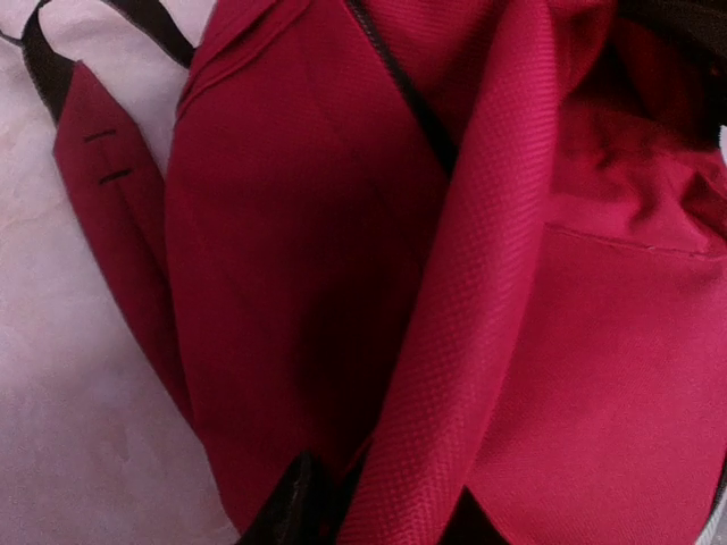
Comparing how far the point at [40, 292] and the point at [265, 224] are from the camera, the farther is the point at [40, 292].
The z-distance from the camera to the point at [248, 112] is 3.9 inches.
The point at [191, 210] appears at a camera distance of 4.5 inches.
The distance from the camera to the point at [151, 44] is 7.3 inches.
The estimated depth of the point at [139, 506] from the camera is 4.5 inches.
